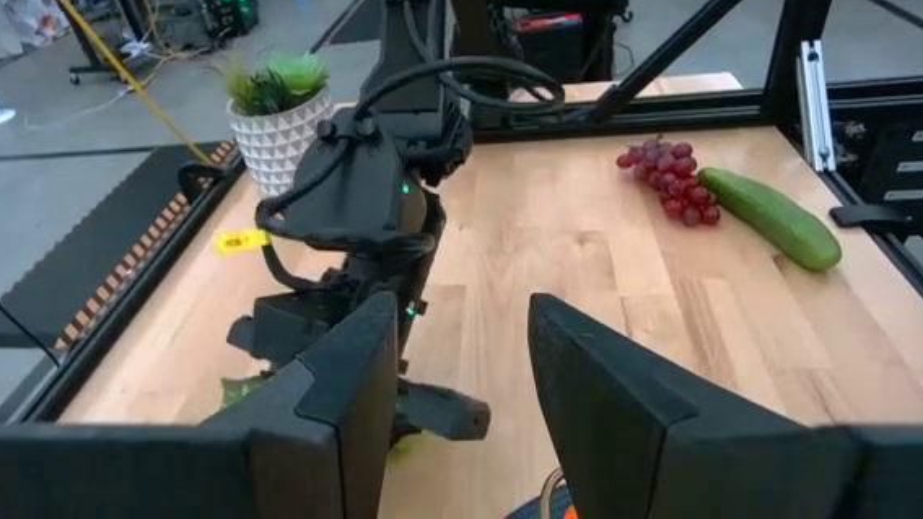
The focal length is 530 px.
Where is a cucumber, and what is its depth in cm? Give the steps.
Position in the image: (790, 226)
Edges: (711, 167), (835, 262)
Size in the image = √((835 - 711)² + (262 - 167)²) = 156 px
Physical size ≈ 15.1 cm
Depth = focal length × physical size / size in the image = 530 × 15.1 / 156 = 51.3 cm
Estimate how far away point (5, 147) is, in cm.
348.5
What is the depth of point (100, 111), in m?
3.765
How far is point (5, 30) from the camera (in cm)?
491.7
